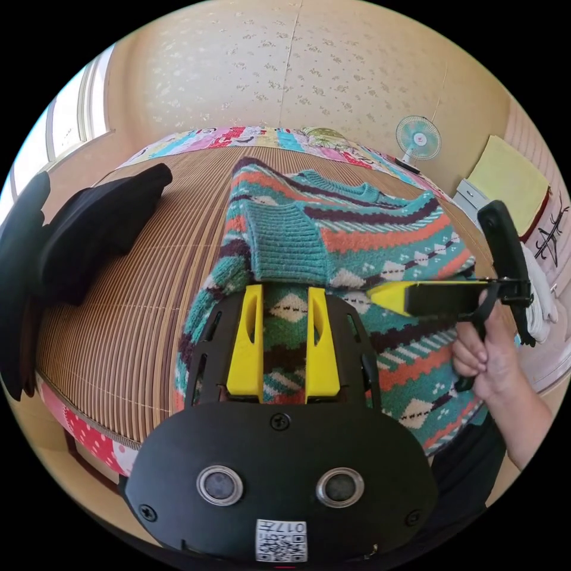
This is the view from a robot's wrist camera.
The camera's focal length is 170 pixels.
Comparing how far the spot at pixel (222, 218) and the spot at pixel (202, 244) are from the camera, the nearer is the spot at pixel (202, 244).
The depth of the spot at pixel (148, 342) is 163 millimeters.
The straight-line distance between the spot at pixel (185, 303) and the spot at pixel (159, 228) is 207 millimeters.
